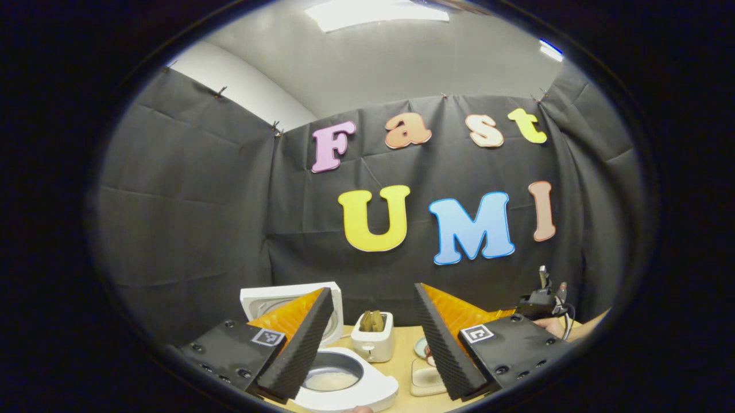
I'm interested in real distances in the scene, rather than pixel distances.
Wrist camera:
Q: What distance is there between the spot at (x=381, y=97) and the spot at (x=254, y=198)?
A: Approx. 229.0 centimetres
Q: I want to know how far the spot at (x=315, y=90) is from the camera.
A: Approx. 197.8 centimetres
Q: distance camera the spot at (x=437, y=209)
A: Approx. 76.0 centimetres
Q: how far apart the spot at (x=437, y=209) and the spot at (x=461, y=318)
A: Approx. 72.6 centimetres
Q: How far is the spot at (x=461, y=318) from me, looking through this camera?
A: Approx. 8.0 centimetres
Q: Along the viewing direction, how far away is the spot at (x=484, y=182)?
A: Approx. 70.9 centimetres
